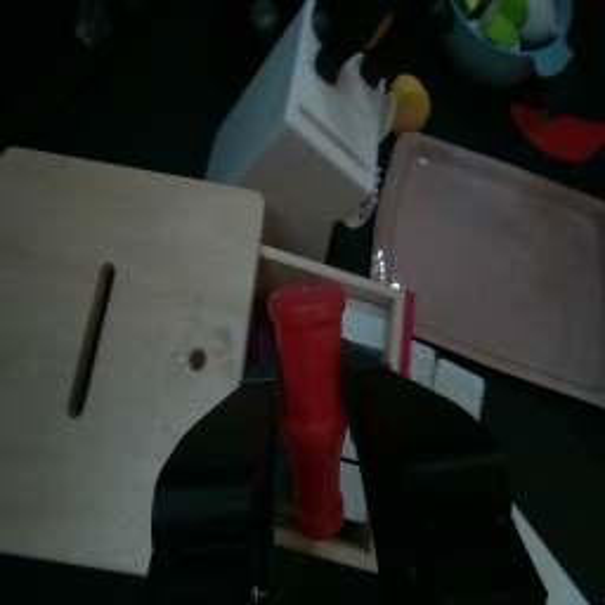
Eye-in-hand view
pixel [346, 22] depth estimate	0.198 m
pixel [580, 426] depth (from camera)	0.293 m
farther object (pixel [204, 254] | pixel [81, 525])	pixel [204, 254]
